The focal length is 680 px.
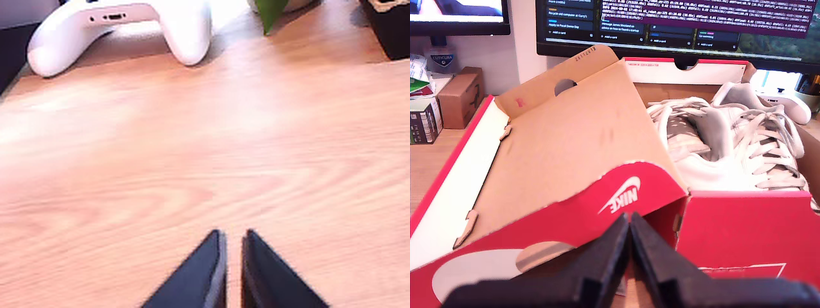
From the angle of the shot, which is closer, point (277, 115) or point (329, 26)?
point (277, 115)

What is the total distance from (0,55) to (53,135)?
6.59 inches

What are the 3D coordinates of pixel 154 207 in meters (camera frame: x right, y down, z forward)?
(-0.028, 0.030, 0.384)

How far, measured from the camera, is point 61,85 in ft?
1.781

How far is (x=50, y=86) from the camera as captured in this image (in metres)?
0.549

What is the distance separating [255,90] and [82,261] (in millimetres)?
170

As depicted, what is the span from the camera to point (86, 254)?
0.367 m

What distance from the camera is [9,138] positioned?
1.621 feet

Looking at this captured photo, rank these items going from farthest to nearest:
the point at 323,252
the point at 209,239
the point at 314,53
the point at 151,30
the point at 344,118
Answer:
the point at 151,30
the point at 314,53
the point at 344,118
the point at 323,252
the point at 209,239

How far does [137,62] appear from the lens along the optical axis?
541mm

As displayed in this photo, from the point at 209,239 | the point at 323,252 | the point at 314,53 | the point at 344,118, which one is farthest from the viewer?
the point at 314,53

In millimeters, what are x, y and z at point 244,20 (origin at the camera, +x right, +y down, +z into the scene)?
(33, -110, 557)

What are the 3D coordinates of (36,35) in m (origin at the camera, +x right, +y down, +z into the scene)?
(-0.136, -0.096, 0.553)

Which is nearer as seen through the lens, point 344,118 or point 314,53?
point 344,118

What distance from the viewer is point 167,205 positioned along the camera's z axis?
1.254 feet

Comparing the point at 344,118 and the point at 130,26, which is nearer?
the point at 344,118

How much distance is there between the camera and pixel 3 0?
0.656 m

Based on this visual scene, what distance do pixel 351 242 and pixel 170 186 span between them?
11.6 centimetres

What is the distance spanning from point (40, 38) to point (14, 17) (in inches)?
5.29

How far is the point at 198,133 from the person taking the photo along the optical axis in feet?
1.428

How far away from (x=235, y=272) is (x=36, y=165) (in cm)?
18.7

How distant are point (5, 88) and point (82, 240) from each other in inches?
9.20

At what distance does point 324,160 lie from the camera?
37.8cm
